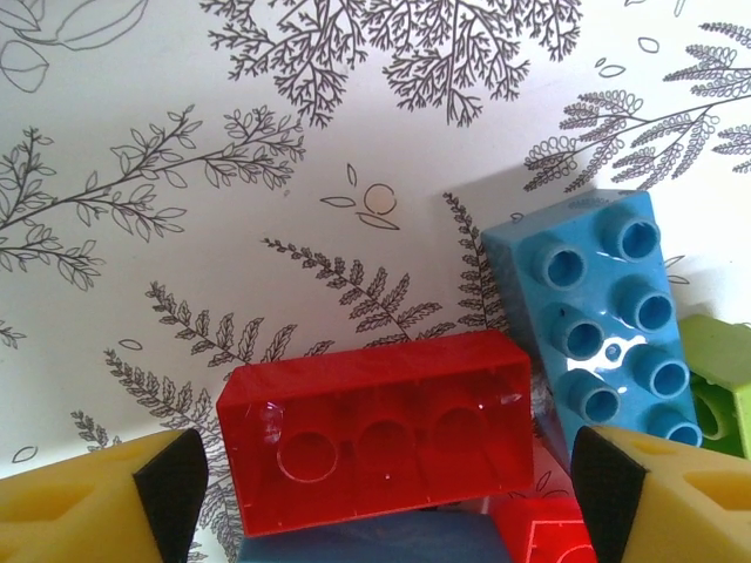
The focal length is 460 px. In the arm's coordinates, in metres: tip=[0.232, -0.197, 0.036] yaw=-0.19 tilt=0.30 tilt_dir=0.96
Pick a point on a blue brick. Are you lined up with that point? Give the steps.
Blue brick: at (415, 536)
Going straight down, the gripper lands at: (387, 444)
Offset right in the picture ≈ 0.008 m
Offset up in the picture ≈ -0.031 m
Picture right, in the arm's axes = (cos(yaw), sin(yaw)) = (cos(-0.19), sin(-0.19)) = (0.982, -0.189)
Picture up, in the arm's axes = (-sin(yaw), cos(yaw)) = (0.189, 0.982)
Move = offset right × picture right + offset up × picture up = 0.008 × (0.982, -0.189) + (-0.031) × (0.189, 0.982) = (0.002, -0.032) m
New position = tip + move = (0.232, -0.197) + (0.002, -0.032) = (0.234, -0.229) m
Distance to move = √(0.002² + (-0.032)²) = 0.032 m
Lined up (within 0.02 m)? 0.032 ≥ 0.02, so no
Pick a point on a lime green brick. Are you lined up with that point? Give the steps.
Lime green brick: at (718, 346)
Going straight down, the gripper lands at: (387, 444)
Offset right in the picture ≈ 0.080 m
Offset up in the picture ≈ 0.015 m
Picture right, in the arm's axes = (cos(yaw), sin(yaw)) = (cos(-0.19), sin(-0.19)) = (0.982, -0.189)
Picture up, in the arm's axes = (-sin(yaw), cos(yaw)) = (0.189, 0.982)
Move = offset right × picture right + offset up × picture up = 0.080 × (0.982, -0.189) + 0.015 × (0.189, 0.982) = (0.081, 0.000) m
New position = tip + move = (0.232, -0.197) + (0.081, 0.000) = (0.313, -0.197) m
Distance to move = √(0.081² + 0.000²) = 0.081 m
Lined up (within 0.02 m)? 0.081 ≥ 0.02, so no
